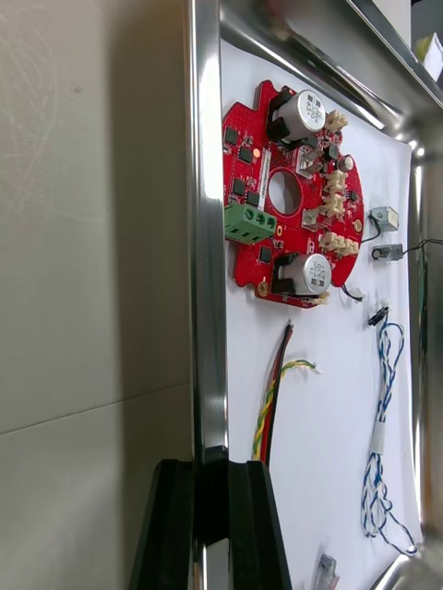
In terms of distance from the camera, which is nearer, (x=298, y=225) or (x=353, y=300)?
(x=298, y=225)

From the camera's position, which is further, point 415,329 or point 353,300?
point 415,329

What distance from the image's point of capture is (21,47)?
8.9 centimetres

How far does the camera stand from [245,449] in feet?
0.511

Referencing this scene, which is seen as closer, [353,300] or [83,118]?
[83,118]

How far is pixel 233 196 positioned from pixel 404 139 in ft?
0.635

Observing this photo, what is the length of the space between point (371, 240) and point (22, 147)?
0.683ft

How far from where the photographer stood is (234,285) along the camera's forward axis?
15.0 cm

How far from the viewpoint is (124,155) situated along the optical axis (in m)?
0.110

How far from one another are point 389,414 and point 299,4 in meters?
0.241

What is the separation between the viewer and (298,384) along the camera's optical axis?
181mm

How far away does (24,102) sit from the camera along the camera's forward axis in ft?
0.296

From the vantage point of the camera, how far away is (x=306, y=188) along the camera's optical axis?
17.3 cm

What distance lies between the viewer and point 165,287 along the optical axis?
121mm

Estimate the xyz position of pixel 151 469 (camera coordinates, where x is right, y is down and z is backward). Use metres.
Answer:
(-0.020, 0.057, -0.118)

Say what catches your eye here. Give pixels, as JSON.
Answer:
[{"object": "metal tray", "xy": [205, 276]}]

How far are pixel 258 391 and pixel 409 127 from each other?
221 mm

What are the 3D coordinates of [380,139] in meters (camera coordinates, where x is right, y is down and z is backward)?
(0.112, -0.104, -0.243)
